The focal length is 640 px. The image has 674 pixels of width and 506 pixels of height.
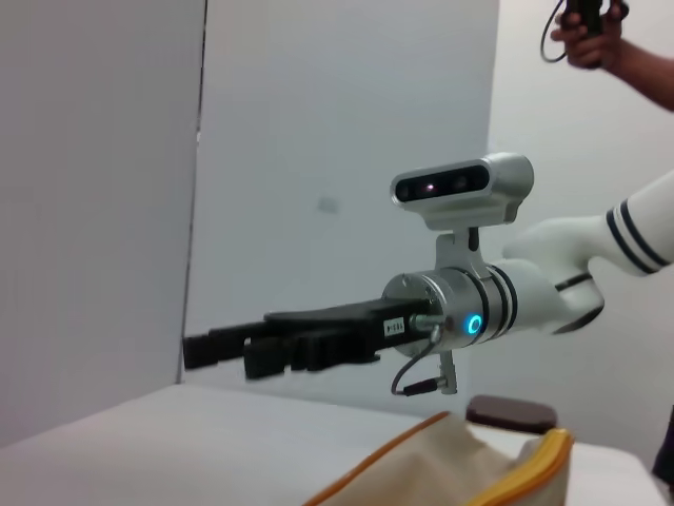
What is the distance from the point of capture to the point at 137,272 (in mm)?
792

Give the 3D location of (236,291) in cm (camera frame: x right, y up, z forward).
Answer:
(-13.1, -4.9, 89.7)

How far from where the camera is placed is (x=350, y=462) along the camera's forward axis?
62.8 cm

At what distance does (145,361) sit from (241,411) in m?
0.145

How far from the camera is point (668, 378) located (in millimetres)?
1404

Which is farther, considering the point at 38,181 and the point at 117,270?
the point at 117,270

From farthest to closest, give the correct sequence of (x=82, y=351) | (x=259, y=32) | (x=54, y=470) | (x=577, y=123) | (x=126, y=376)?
(x=577, y=123) > (x=259, y=32) > (x=126, y=376) > (x=82, y=351) > (x=54, y=470)

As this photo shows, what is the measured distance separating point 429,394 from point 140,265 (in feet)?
1.321

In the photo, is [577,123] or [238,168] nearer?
[238,168]

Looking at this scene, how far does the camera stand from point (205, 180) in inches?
35.87

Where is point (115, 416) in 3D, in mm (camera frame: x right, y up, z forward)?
(-241, -180, 725)

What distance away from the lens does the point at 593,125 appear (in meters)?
1.502

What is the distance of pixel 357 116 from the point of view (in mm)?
863

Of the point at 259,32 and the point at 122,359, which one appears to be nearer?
the point at 122,359

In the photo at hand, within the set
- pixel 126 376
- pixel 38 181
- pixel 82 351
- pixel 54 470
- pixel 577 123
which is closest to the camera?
pixel 54 470

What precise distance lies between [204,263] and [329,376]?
0.238 meters

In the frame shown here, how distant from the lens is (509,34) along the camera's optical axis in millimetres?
1534

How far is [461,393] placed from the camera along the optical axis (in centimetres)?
82.9

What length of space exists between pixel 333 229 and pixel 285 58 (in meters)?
0.246

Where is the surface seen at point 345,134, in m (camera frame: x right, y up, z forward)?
(0.021, 0.165, 0.866)

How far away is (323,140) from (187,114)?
7.55 inches

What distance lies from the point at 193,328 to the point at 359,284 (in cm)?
24.8

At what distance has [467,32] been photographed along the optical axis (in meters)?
0.836
